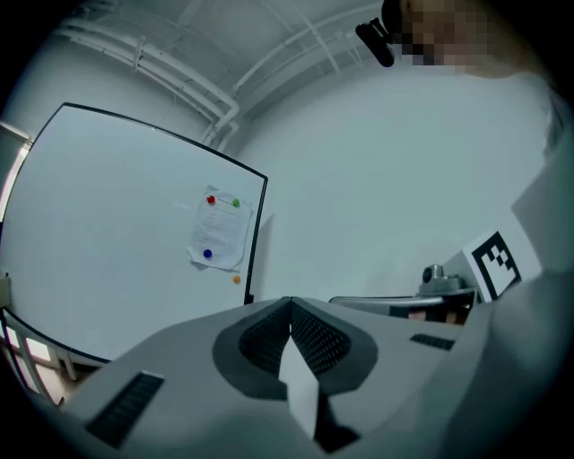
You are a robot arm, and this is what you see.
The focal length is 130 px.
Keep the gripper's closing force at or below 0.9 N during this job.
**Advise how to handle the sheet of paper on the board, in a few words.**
Hold gently to avoid tearing.

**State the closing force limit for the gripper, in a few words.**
0.9 N at most

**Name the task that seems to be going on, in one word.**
Wiping

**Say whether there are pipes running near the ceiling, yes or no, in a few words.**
Yes, there are pipes.

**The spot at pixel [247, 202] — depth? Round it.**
approx. 58 centimeters

